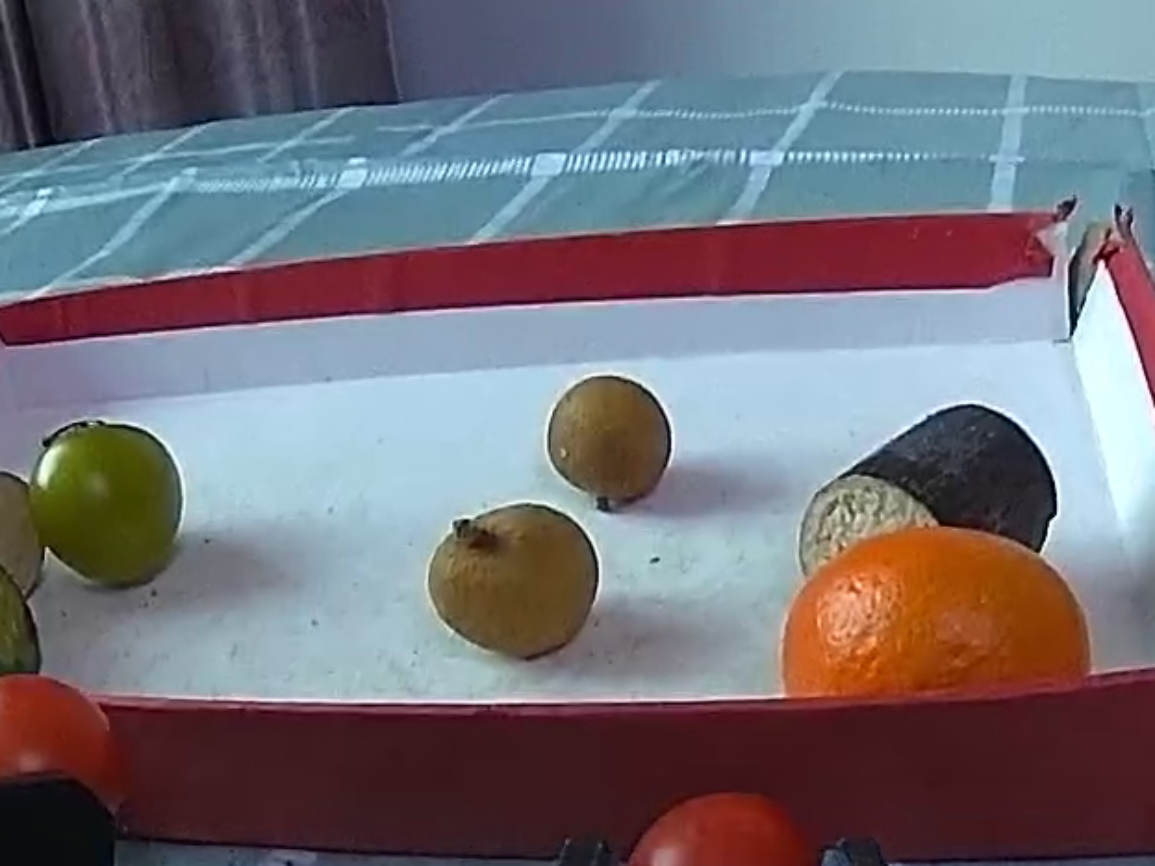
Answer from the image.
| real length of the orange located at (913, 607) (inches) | 1.7 |
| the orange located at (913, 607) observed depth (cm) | 19.3 |
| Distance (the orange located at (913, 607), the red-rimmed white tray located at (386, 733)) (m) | 0.076 |
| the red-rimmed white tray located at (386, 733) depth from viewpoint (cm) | 18.9 |
